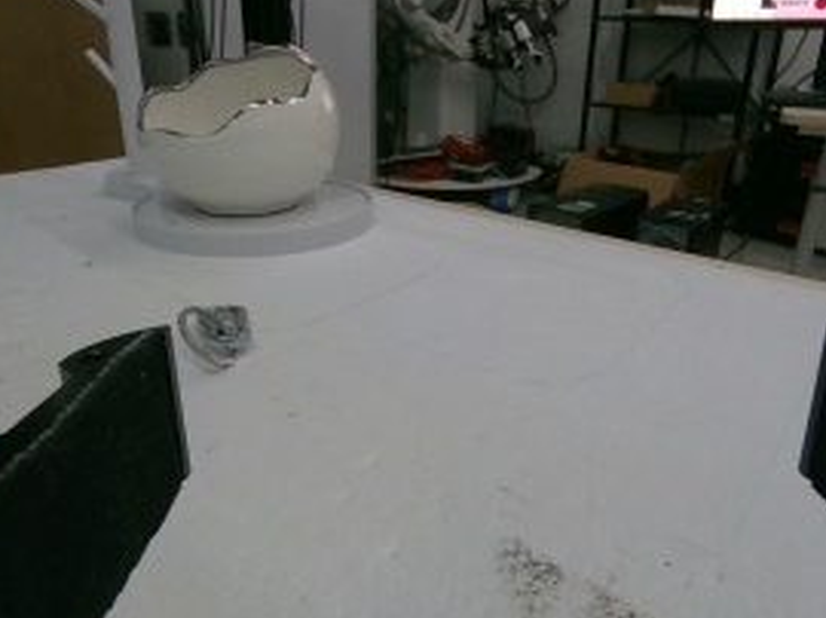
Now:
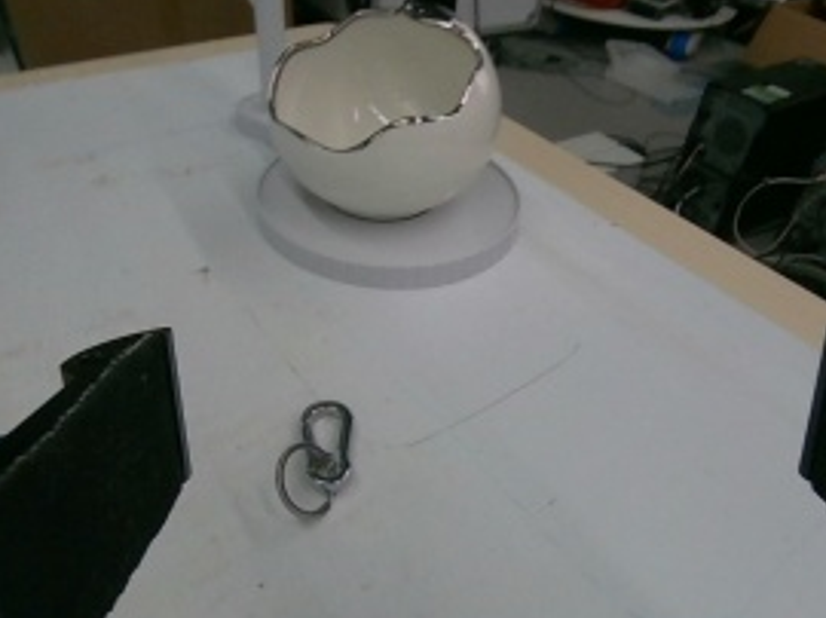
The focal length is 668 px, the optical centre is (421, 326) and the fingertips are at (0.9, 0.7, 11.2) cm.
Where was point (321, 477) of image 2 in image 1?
[221, 336]
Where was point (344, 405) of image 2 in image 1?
[235, 305]
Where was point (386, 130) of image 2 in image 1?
[243, 112]
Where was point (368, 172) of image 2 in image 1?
[232, 156]
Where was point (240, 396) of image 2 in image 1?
[135, 317]
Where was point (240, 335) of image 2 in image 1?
[129, 290]
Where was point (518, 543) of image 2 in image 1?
[412, 359]
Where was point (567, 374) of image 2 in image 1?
[435, 278]
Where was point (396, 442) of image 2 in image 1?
[288, 325]
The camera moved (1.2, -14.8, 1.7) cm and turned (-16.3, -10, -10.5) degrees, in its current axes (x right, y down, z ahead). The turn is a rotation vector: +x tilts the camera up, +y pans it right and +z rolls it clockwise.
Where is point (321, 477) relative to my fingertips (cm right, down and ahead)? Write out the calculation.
Same point in image 1: (221, 336)
Lens distortion: small
With the camera's turn undone = (221, 336) rotated by (16.3, 10, 10.5) degrees = (356, 118)
Disparity in y = 118 − 477 = -359 px
Pixels from centre = 118 − 326 = -208 px
Depth = (focal length × move down − pixels from centre × move ahead) ÷ disparity = (668 × (-14.8) − (-208) × 1.7) ÷ (-359) = (-9886.4 − (-353.6)) ÷ (-359) = -9532.8 ÷ (-359) = 26.6 cm
Right of the camera = (x − centre x) × depth ÷ focal length = (321 − 421) × 26.6 ÷ 668 = -4.0 cm
Down from the camera = (y − centre y) × depth ÷ focal length = (477 − 326) × 26.6 ÷ 668 = 6.0 cm
From the fingertips = (right, down, depth) − fingertips = (-4.0, 6.0, 26.6) − (0.9, 0.7, 11.2) = (-4.9, 5.3, 15.4) cm
Between the fingers? no
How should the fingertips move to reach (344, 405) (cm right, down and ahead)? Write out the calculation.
Same point in image 1: (235, 305)
Lens distortion: small
With the camera's turn undone = (235, 305) rotated by (16.3, 10, 10.5) degrees = (374, 88)
Disparity in y = 88 − 405 = -317 px
Pixels from centre = 88 − 326 = -238 px
Depth = (focal length × move down − pixels from centre × move ahead) ÷ disparity = (668 × (-14.8) − (-238) × 1.7) ÷ (-317) = (-9886.4 − (-404.6)) ÷ (-317) = -9481.8 ÷ (-317) = 29.9 cm
Right of the camera = (x − centre x) × depth ÷ focal length = (344 − 421) × 29.9 ÷ 668 = -3.4 cm
Down from the camera = (y − centre y) × depth ÷ focal length = (405 − 326) × 29.9 ÷ 668 = 3.5 cm
From the fingertips = (right, down, depth) − fingertips = (-3.4, 3.5, 29.9) − (0.9, 0.7, 11.2) = (-4.3, 2.8, 18.7) cm
Between the fingers? no
